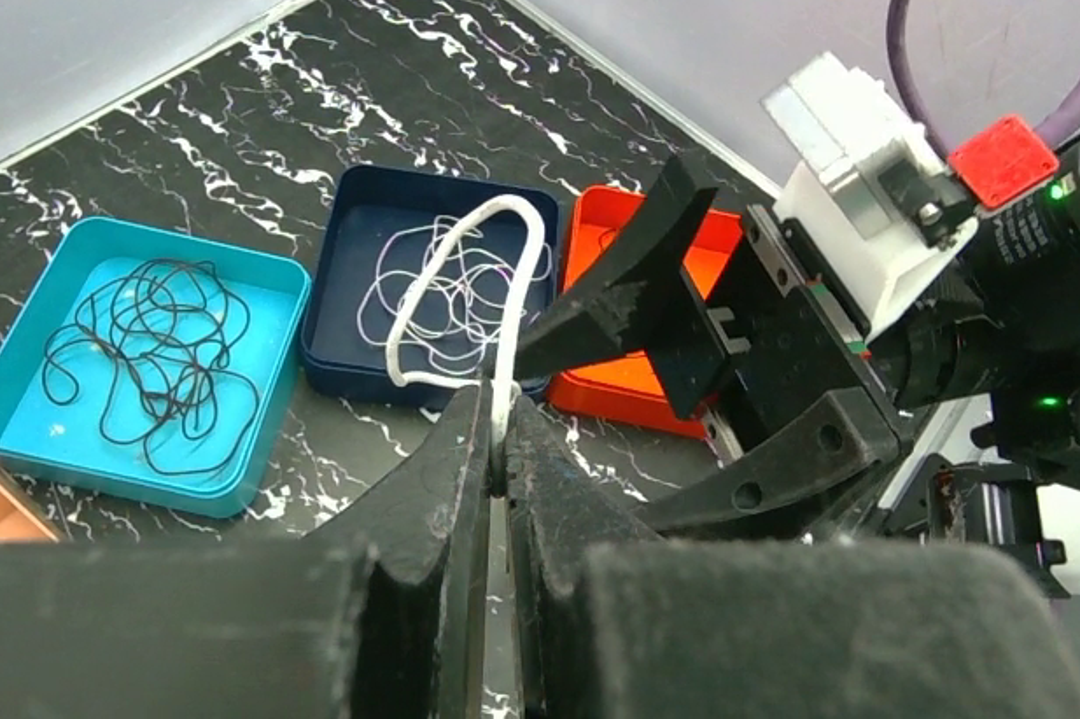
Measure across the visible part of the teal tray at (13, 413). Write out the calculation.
True size ≈ 19.6 cm
Edge pixels: (107, 491), (167, 232)
Apparent size = √((167 - 107)² + (491 - 232)²) = 266 px
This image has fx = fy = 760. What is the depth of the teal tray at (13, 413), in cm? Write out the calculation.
Distance from the camera = focal length × true size / apparent size = 760 × 19.6 / 266 = 56.0 cm
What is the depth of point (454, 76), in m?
0.764
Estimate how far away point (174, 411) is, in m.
0.552
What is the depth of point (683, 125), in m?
0.774
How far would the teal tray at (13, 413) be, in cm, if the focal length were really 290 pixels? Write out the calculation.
Distance from the camera = focal length × true size / apparent size = 290 × 19.6 / 266 = 21.4 cm
